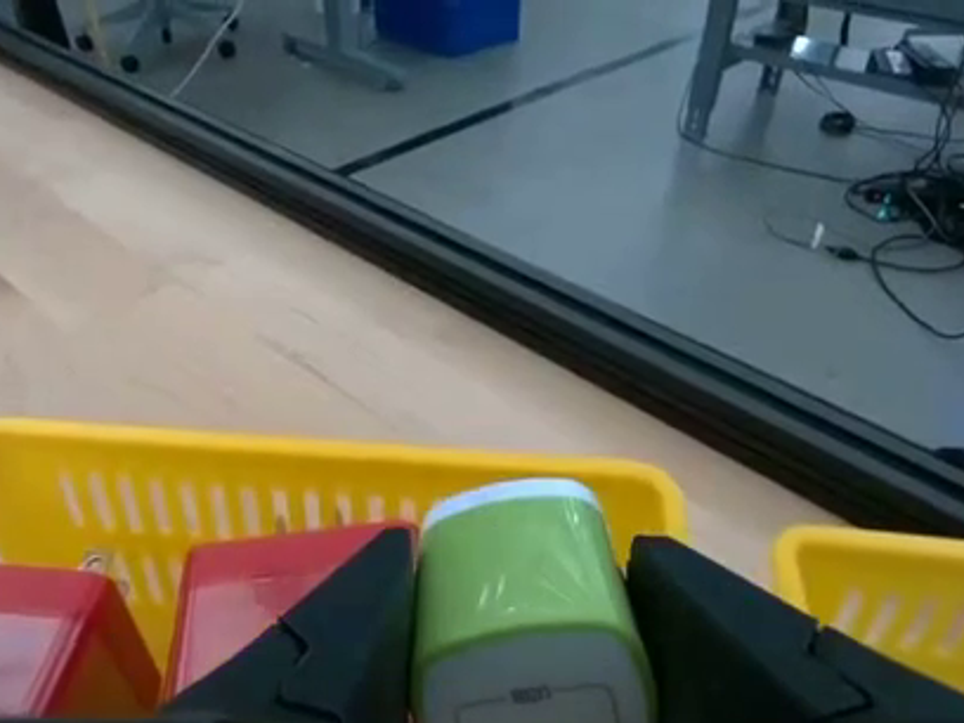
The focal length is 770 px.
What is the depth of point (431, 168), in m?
2.37
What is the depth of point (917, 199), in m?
2.10
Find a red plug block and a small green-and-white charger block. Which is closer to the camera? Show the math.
Red plug block: pixel (41, 658), depth ≈ 13.2 cm
Small green-and-white charger block: pixel (532, 700), depth ≈ 8.6 cm
Compare the depths: 8.6 < 13.2
Closer to the camera: small green-and-white charger block
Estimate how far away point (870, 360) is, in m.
1.65
